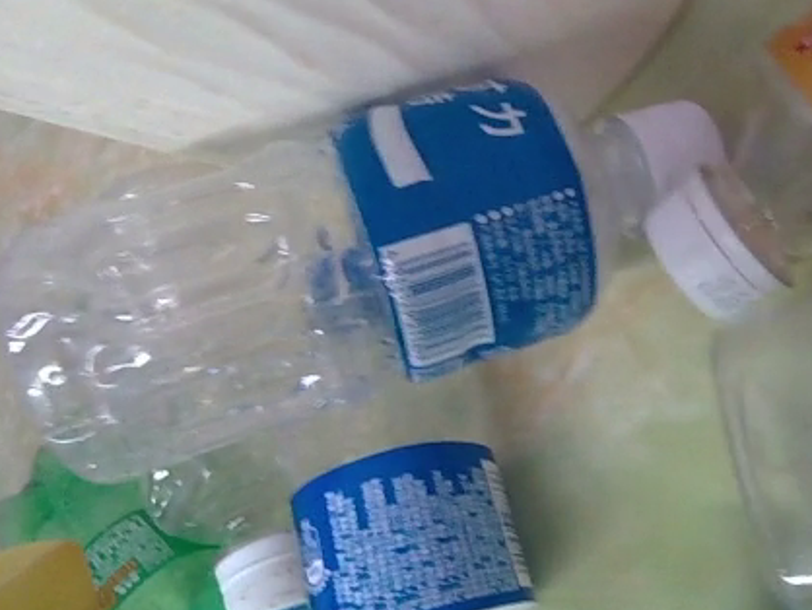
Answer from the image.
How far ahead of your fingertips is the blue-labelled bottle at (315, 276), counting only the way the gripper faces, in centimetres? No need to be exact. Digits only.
7

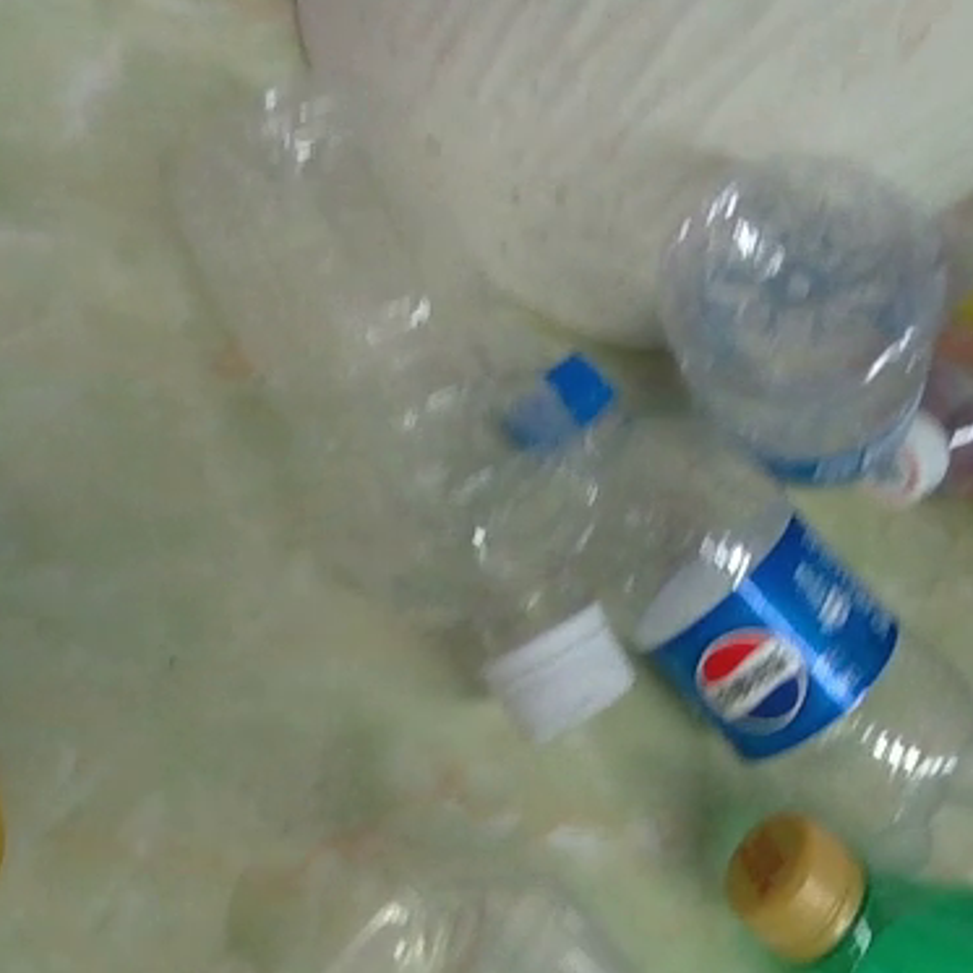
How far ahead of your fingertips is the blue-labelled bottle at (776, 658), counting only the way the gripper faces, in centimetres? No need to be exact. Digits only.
12

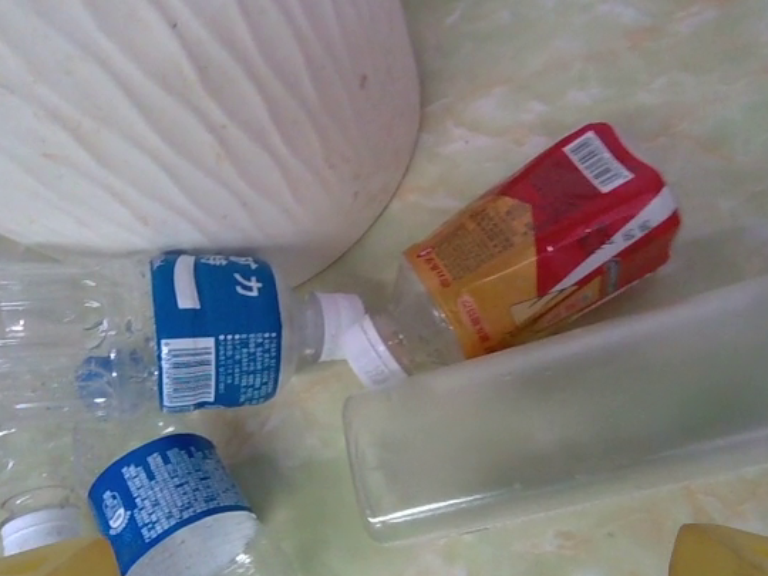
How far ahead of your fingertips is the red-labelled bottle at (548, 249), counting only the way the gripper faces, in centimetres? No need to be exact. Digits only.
12

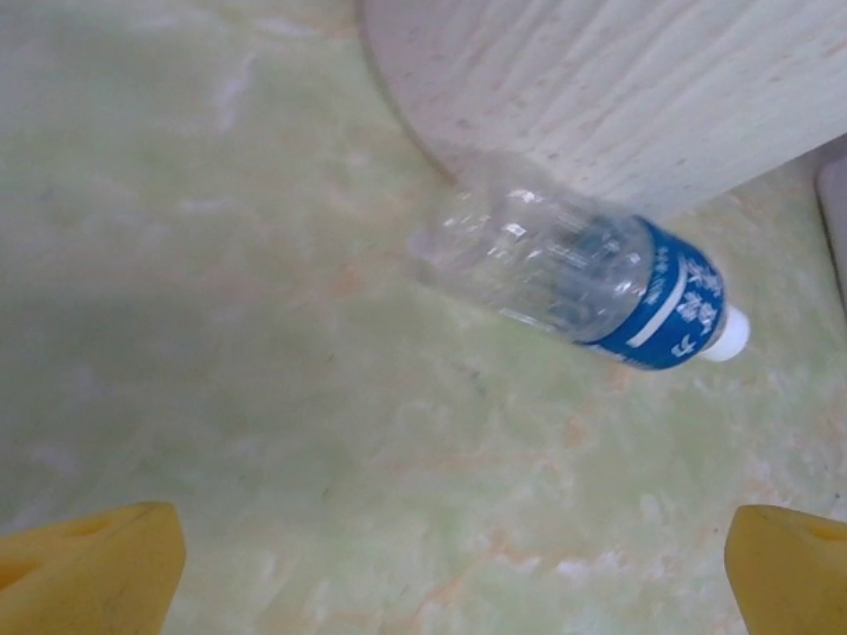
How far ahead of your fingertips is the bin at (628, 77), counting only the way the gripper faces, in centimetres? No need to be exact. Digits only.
14

